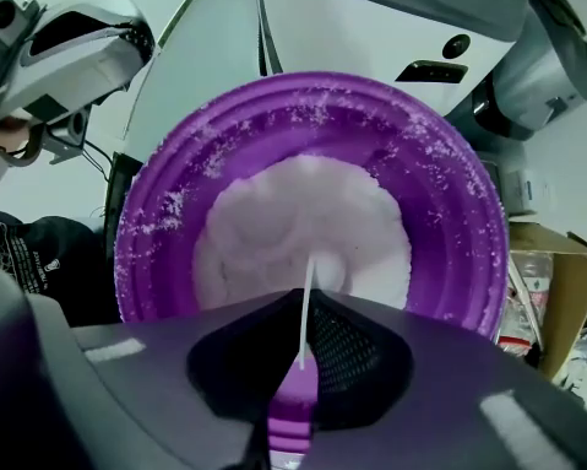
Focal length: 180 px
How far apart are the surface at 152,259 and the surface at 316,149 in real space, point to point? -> 10.8 centimeters
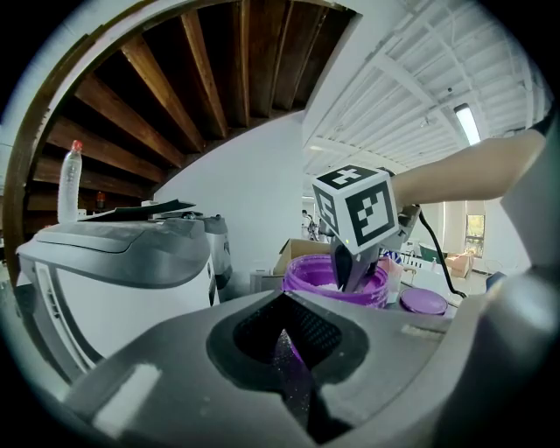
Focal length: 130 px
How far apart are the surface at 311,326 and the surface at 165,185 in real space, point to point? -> 168.7 centimeters
